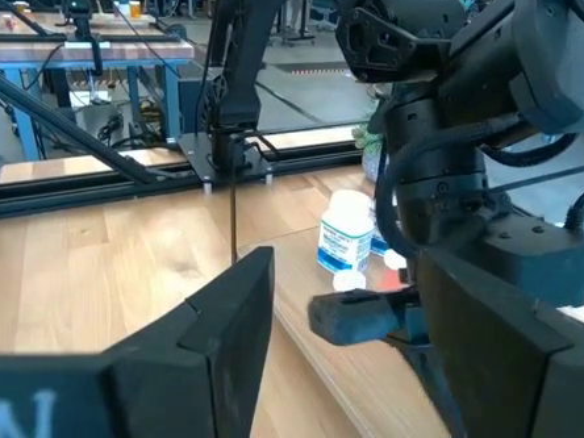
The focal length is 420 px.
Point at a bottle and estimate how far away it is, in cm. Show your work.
Location: (346, 226)
Edge pixels: (342, 269), (350, 191)
Size in pixels = √((350 - 342)² + (269 - 191)²) = 78 px
True size ≈ 8.2 cm
Distance from the camera = focal length · true size / size in pixels = 420 · 8.2 / 78 = 44.2 cm
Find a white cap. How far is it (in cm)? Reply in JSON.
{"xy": [355, 278], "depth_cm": 43.6}
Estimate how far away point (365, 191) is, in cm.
73.9
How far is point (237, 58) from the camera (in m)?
0.588
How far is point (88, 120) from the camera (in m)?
3.014
